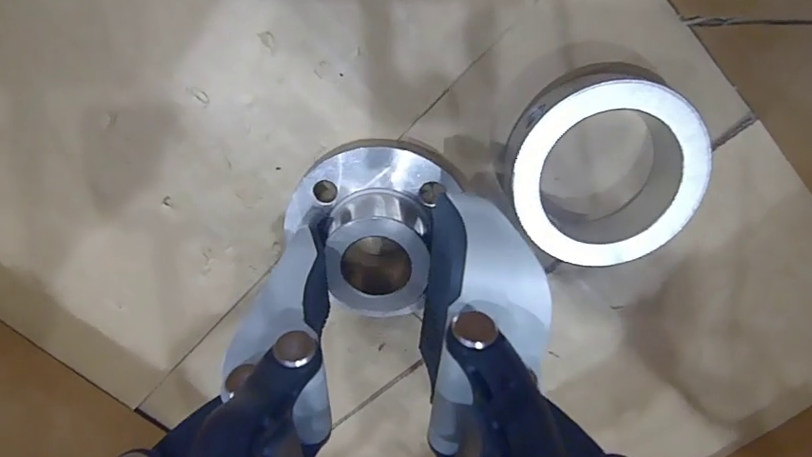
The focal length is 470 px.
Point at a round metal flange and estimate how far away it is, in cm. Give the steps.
Pixel: (655, 216)
Endpoints: (507, 145), (704, 193)
Span in pixels = √((704 − 507)² + (193 − 145)²) = 203 px
Real span ≈ 5.5 cm
Distance from the camera = focal length × real span / span in pixels = 470 × 5.5 / 203 = 12.7 cm
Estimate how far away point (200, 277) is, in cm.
15.5
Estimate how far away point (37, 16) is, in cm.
12.6
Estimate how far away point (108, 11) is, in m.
0.12
